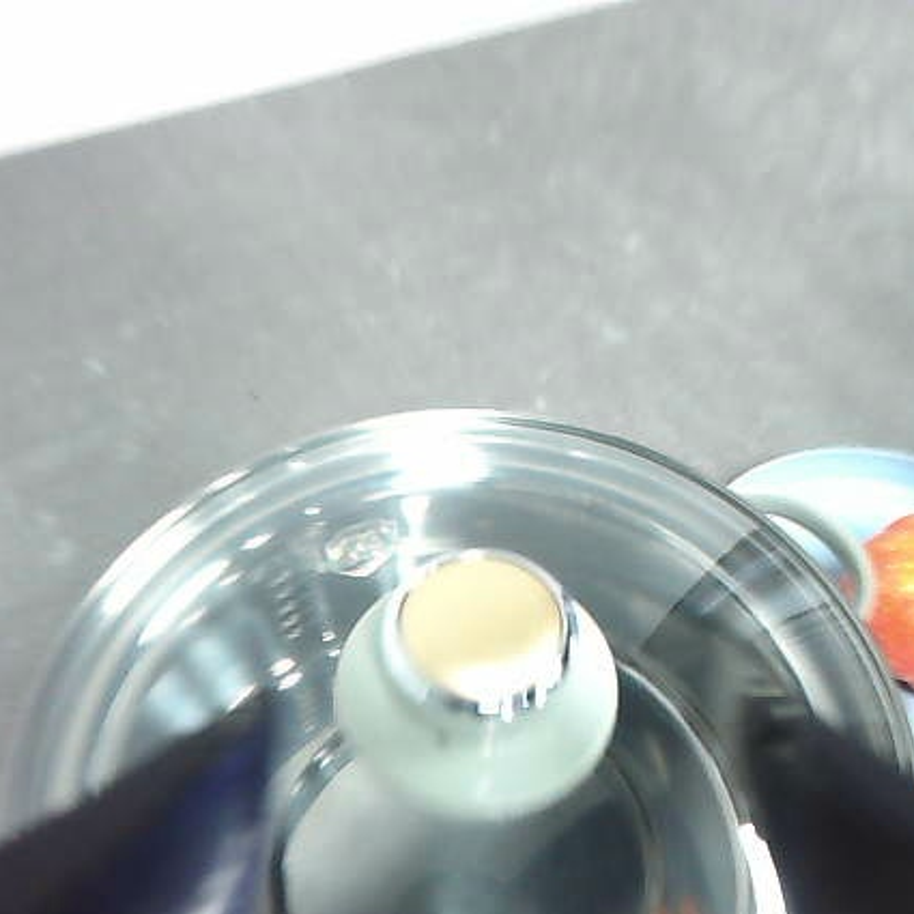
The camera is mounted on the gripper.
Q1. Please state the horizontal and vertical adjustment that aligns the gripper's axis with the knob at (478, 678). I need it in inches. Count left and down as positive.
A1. +0.3, +1.4

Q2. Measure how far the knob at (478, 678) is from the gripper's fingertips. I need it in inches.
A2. 3.1

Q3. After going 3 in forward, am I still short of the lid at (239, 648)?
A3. Yes.

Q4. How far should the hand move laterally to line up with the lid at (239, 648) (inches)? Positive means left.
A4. +3.5

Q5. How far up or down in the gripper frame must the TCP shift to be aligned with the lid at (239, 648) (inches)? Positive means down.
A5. +3.2

